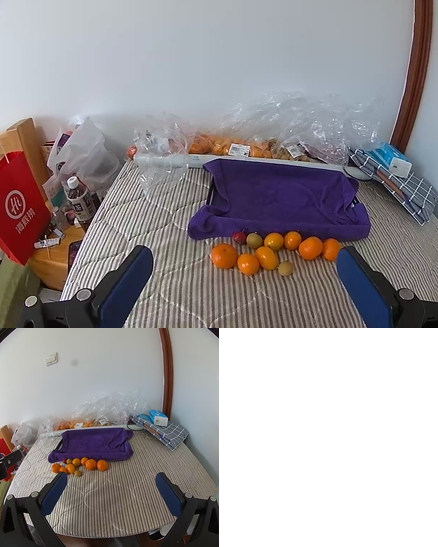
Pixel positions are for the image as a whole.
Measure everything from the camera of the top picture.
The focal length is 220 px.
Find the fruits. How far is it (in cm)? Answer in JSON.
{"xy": [270, 255], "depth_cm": 33.2}
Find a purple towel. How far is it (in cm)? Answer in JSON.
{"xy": [281, 203], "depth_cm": 47.0}
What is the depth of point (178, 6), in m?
0.447
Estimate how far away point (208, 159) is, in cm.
54.9
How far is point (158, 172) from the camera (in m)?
0.464
